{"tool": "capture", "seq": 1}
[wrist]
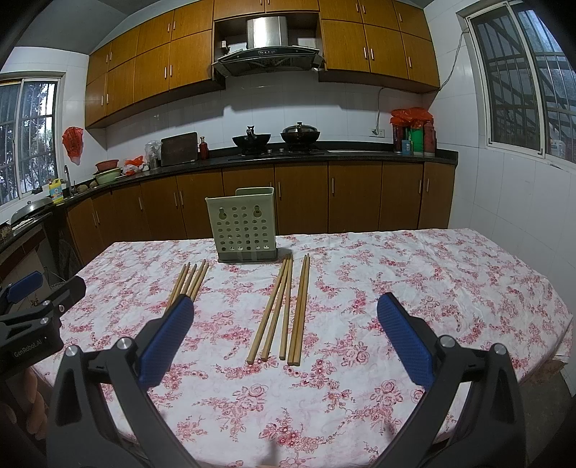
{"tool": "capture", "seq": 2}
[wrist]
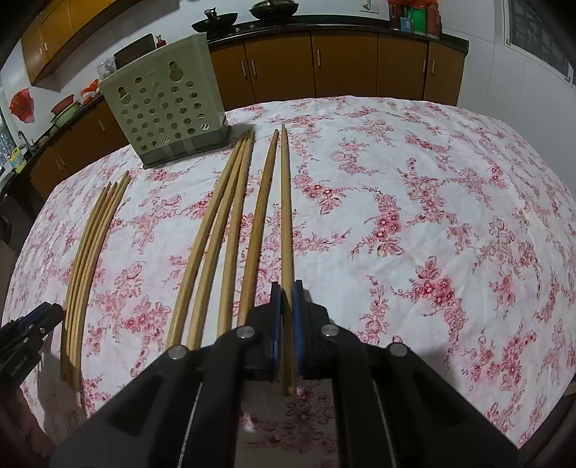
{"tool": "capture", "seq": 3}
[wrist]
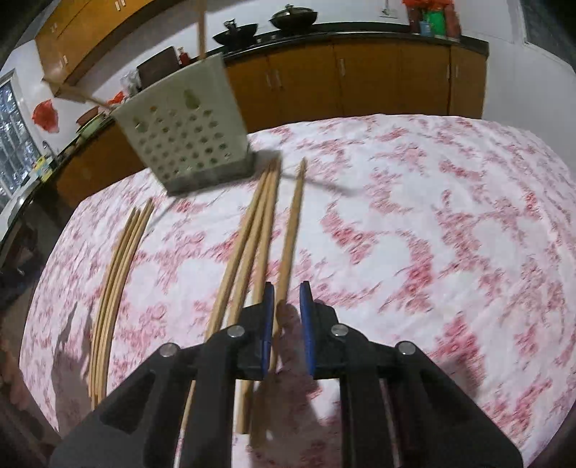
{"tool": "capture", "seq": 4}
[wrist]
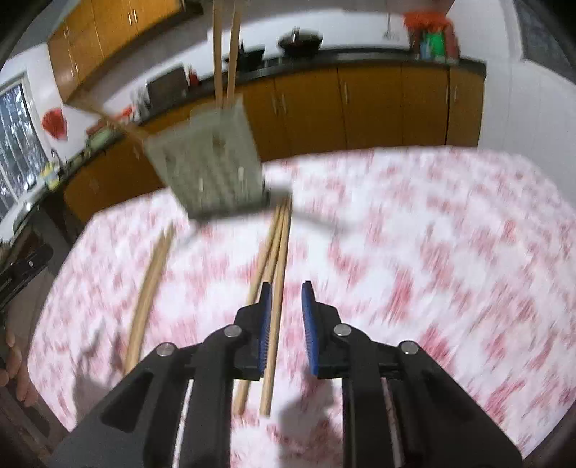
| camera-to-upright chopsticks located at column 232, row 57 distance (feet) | 0.5 |
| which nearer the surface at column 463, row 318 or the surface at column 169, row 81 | surface at column 463, row 318 |
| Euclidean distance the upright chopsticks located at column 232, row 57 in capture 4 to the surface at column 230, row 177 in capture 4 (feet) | 0.5 |
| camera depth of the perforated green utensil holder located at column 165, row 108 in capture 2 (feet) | 0.6 |
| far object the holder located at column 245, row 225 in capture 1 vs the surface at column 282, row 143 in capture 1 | surface at column 282, row 143 in capture 1 |
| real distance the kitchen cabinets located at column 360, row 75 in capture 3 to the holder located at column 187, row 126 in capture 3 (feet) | 4.2 |
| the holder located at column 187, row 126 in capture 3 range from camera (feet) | 0.6 |
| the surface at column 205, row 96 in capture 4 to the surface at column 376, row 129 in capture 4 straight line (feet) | 3.7 |
